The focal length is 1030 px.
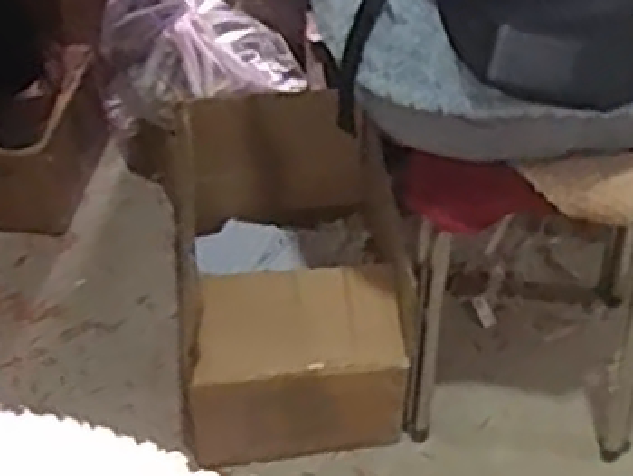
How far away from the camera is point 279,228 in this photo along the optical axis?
150.9 centimetres

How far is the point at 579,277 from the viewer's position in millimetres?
1525

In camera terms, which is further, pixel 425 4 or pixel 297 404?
pixel 297 404

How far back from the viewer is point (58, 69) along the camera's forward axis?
1542 mm

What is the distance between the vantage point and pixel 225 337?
123.9cm

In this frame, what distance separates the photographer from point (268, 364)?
1233mm

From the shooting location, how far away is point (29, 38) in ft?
5.978

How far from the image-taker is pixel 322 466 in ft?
4.369

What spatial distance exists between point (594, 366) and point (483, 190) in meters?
0.483

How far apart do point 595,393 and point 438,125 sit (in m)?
0.567

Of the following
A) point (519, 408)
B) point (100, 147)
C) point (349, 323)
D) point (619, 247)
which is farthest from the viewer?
point (100, 147)

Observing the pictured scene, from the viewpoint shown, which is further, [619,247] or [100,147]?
[100,147]

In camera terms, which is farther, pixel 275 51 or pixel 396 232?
pixel 275 51

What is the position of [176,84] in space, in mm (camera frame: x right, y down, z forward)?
(-211, -231, 1576)

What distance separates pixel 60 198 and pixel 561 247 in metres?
0.774

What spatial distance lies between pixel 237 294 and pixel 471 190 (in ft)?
1.119

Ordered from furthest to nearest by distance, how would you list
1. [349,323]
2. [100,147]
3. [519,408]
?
[100,147], [519,408], [349,323]

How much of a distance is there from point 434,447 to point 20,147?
0.746 m

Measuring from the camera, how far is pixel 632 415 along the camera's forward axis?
1.337m

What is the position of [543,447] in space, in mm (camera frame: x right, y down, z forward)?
(303, 280, 1347)

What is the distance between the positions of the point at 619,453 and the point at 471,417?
201 millimetres

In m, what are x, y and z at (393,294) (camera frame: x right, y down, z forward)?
(0.093, 0.068, 1.238)

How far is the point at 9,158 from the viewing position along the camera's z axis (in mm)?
1542
